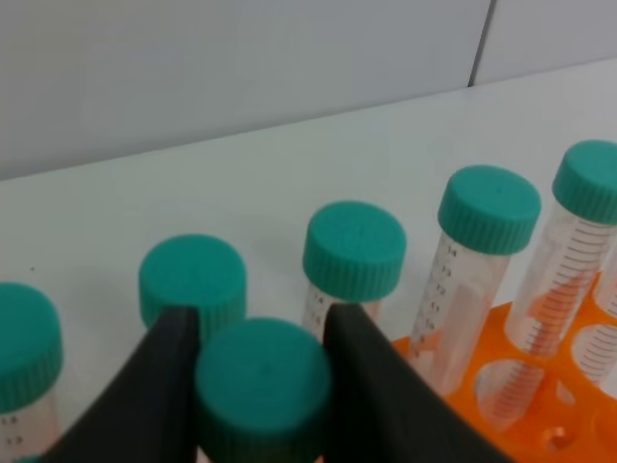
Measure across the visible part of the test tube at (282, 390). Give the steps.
Real span: about 1.9 cm
Edges: (196, 390), (331, 390)
Apparent span = 331 - 196 = 135 px
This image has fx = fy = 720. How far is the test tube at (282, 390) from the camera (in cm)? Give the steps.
Depth = focal length * real span / apparent span = 720 * 1.9 / 135 = 10.1 cm
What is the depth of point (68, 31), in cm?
32.6
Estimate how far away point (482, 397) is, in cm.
22.3
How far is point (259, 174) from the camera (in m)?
0.367
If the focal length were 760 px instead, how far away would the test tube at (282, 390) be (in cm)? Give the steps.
Depth = focal length * real span / apparent span = 760 * 1.9 / 135 = 10.7 cm
